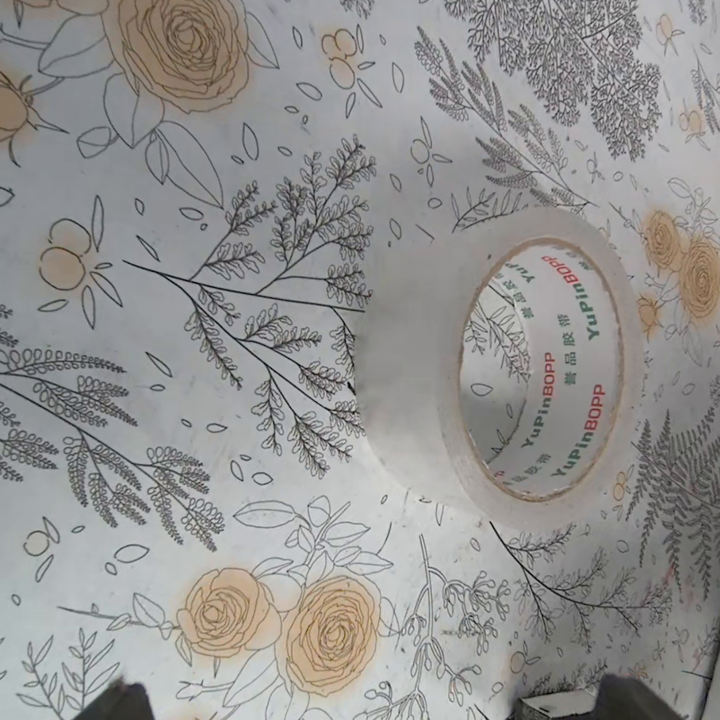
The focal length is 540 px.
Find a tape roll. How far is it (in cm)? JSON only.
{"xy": [568, 323], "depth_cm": 20.9}
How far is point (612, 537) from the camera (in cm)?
26.7
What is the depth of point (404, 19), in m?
0.19
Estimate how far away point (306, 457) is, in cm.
17.9
